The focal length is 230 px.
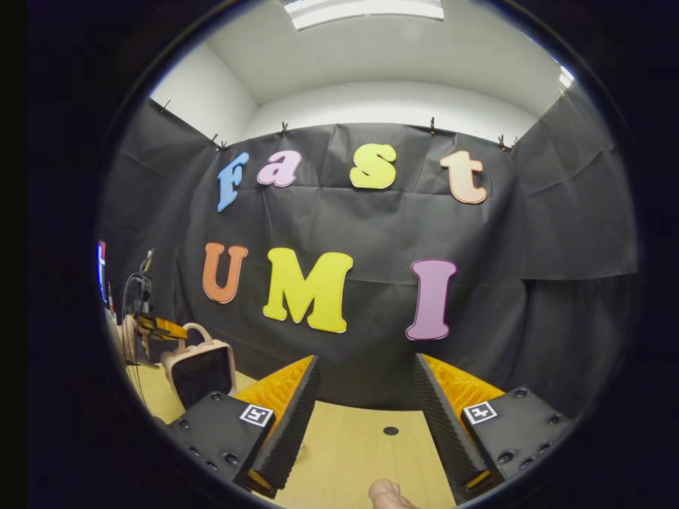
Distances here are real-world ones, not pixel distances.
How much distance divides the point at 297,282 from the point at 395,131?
0.906m

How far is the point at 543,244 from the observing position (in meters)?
0.693

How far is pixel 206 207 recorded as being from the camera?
1.189 meters

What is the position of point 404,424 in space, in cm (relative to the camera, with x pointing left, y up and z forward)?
(-22.7, -72.0, 62.3)

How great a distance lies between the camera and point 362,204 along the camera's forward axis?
89.4 centimetres

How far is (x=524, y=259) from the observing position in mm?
795

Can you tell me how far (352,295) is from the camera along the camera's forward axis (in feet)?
2.681

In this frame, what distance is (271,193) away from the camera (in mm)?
1022

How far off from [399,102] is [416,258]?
121.9 centimetres

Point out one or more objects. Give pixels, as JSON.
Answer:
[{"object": "stand", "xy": [138, 290]}, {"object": "small beige suitcase", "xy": [200, 367]}]

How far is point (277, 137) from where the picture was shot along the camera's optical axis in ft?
3.770

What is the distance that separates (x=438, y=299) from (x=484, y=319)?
0.741 ft

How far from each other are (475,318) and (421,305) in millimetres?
235

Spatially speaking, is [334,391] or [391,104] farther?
[391,104]

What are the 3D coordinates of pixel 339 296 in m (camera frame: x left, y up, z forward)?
(-0.001, -0.170, 0.825)

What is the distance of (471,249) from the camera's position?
76.9 centimetres

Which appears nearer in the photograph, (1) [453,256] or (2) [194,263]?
(1) [453,256]
